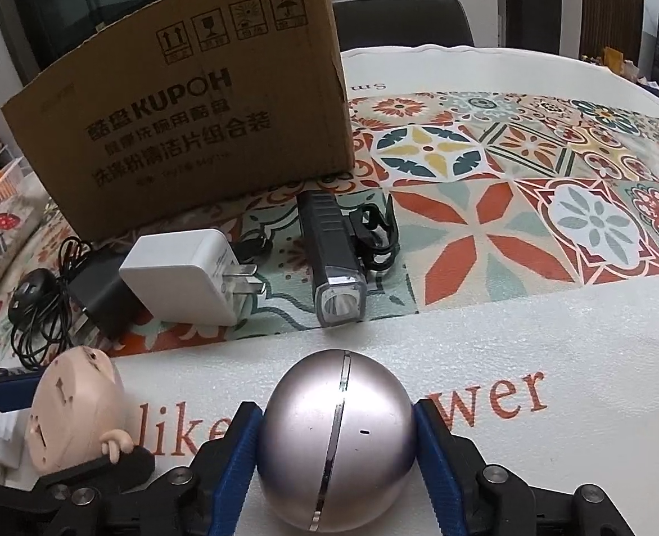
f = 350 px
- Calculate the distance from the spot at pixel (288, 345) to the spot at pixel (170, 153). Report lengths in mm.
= 148
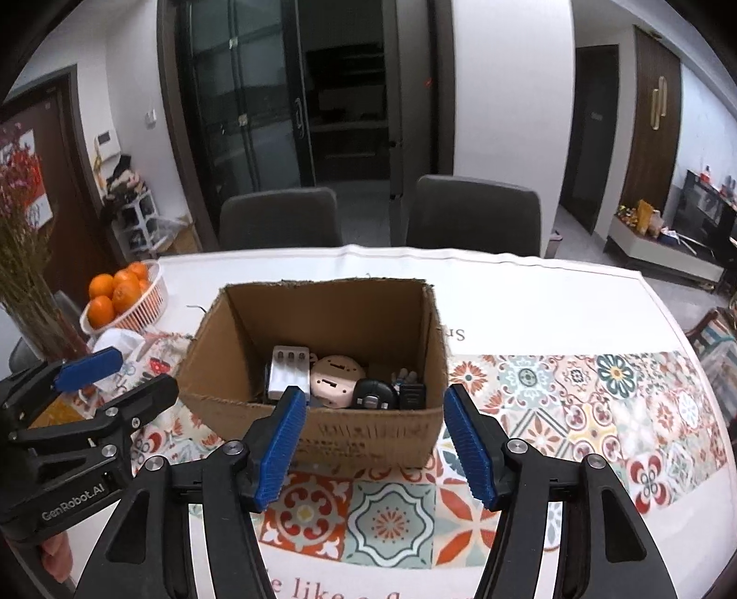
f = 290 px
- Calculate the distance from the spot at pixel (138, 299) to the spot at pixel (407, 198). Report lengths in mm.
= 1476
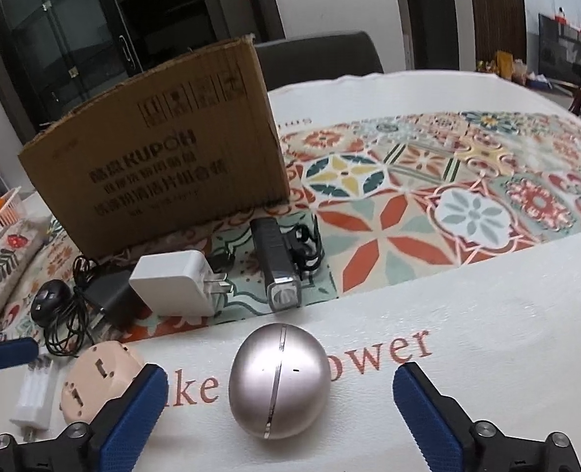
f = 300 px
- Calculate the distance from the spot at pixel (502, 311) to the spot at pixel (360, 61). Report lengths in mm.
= 799
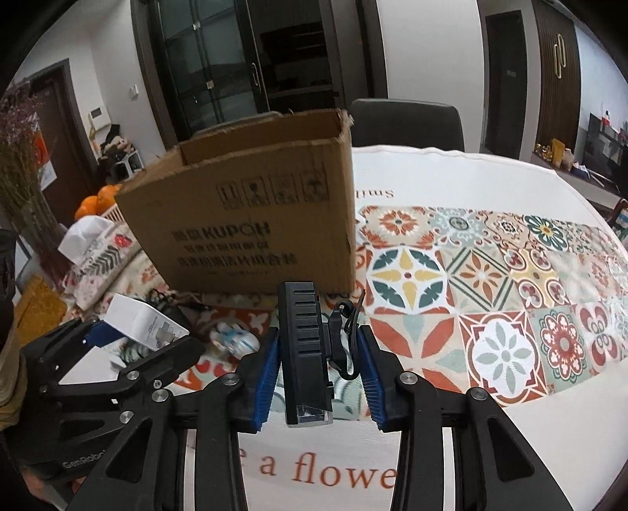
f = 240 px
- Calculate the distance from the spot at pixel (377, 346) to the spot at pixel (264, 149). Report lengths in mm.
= 128
